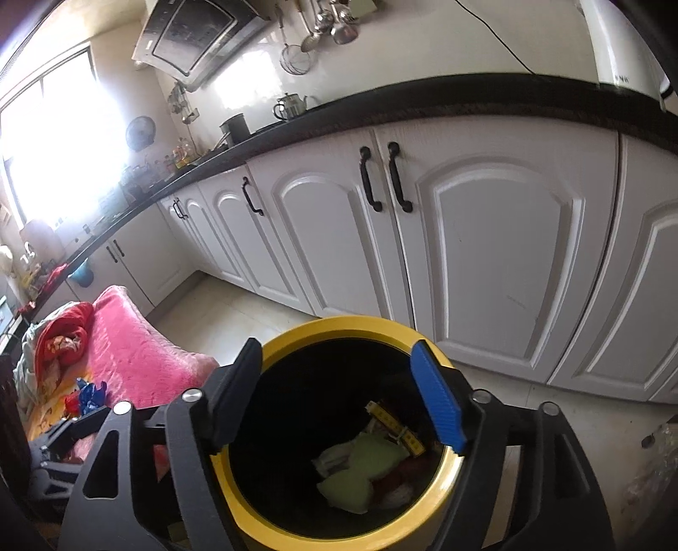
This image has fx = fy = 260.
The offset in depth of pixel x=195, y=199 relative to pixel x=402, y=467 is 66.3 cm.
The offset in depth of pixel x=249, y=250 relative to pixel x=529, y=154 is 69.5 cm.
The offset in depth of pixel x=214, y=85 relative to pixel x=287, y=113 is 25.8 cm.
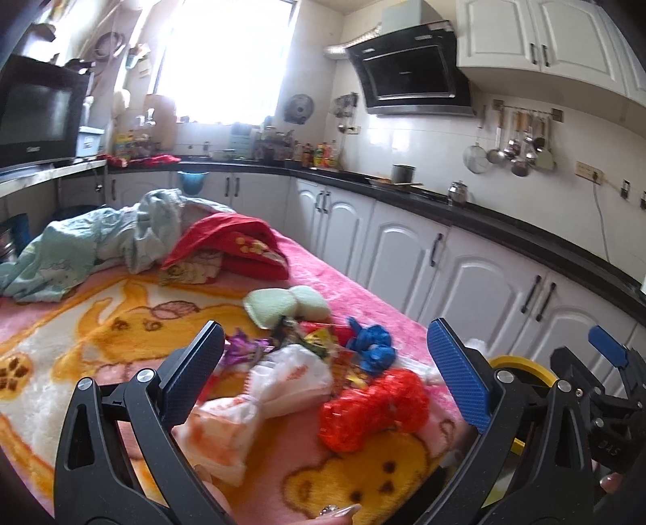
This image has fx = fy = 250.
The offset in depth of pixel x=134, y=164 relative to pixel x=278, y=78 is -75.7 cm.
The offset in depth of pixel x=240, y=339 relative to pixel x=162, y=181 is -94.8 cm.
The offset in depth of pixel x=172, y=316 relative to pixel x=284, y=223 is -149.4 cm.
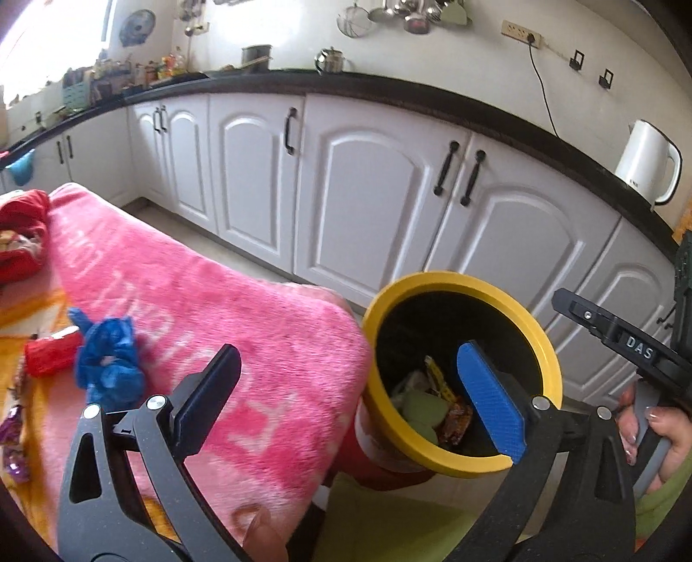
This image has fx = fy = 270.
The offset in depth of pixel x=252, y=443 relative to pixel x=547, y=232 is -31.8 cm.
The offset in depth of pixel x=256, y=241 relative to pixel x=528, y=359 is 62.3 cm.
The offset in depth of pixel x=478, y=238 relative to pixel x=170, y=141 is -30.3 cm.
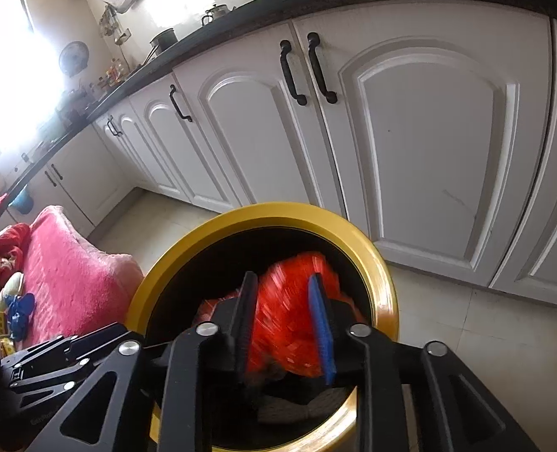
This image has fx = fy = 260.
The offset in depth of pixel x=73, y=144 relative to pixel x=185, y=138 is 45.2 cm.
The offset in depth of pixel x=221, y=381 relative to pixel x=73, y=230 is -37.4 cm.
